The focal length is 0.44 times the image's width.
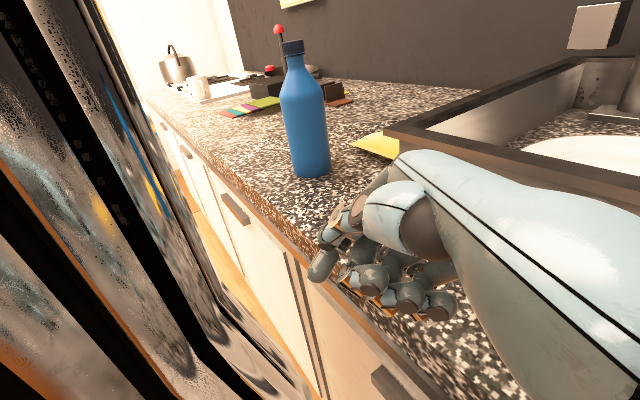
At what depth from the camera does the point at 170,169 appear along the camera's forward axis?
17.7 cm

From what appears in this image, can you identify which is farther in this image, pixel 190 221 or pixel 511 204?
pixel 190 221

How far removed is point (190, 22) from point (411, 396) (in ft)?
10.136

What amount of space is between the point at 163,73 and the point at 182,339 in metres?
2.223

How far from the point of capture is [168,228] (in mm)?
161

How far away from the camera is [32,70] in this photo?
0.107 m

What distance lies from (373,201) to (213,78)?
6.347 ft

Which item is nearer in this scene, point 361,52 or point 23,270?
point 23,270

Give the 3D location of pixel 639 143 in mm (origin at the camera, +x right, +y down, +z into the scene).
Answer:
(462, -82, 422)

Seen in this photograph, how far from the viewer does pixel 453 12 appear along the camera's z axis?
830 mm

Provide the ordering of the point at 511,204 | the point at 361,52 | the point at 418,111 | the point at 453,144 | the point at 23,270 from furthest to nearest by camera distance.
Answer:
the point at 361,52
the point at 418,111
the point at 453,144
the point at 23,270
the point at 511,204

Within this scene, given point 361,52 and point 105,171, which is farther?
point 361,52

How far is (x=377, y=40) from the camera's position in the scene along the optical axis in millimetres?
1094

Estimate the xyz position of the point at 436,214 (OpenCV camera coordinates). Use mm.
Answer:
(38, 5, 96)

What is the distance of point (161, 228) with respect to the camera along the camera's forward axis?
0.155 meters

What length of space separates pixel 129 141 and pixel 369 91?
3.299 feet

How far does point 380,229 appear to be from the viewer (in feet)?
0.395

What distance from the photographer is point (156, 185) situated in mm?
154

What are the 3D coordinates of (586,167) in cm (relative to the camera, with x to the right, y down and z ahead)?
(21.7, -2.6, 23.8)

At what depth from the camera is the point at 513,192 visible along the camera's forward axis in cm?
7.5

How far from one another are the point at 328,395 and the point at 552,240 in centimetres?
94.6

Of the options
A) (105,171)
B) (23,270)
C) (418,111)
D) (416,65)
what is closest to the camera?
(23,270)

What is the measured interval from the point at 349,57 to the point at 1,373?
53.27 inches
